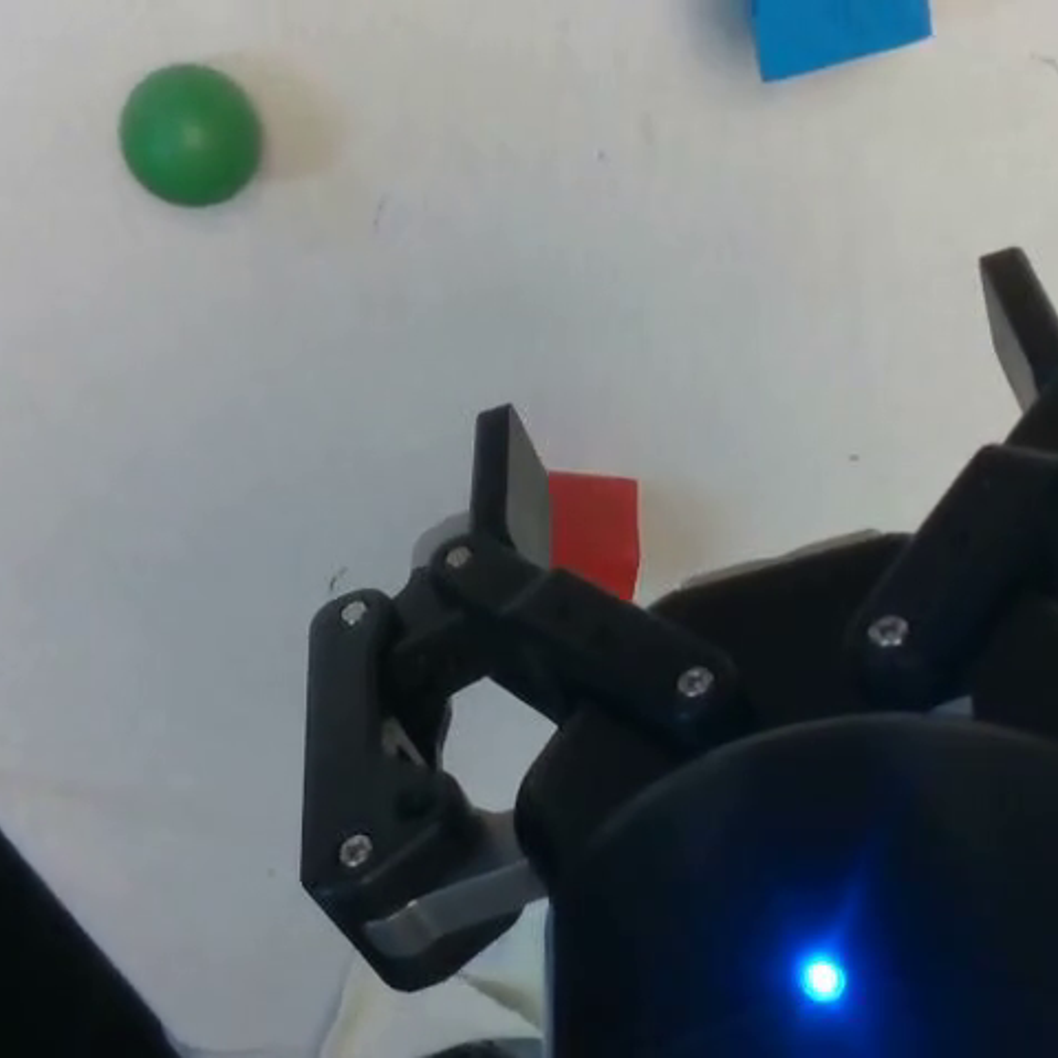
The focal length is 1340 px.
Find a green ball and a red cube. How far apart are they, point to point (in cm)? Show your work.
Green ball: pixel (190, 133), depth ~ 41.3 cm
Red cube: pixel (596, 532), depth ~ 51.4 cm
Difference across the image ~ 17.3 cm
Depth difference = 51.4 - 41.3 = 10.1 cm
Total distance = sqrt(difference across the image**2 + depth difference**2) = sqrt(17.3**2 + 10.1**2) = 20.0 cm
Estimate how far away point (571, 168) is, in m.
0.46
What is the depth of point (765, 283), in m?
0.49
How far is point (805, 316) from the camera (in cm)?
49.5
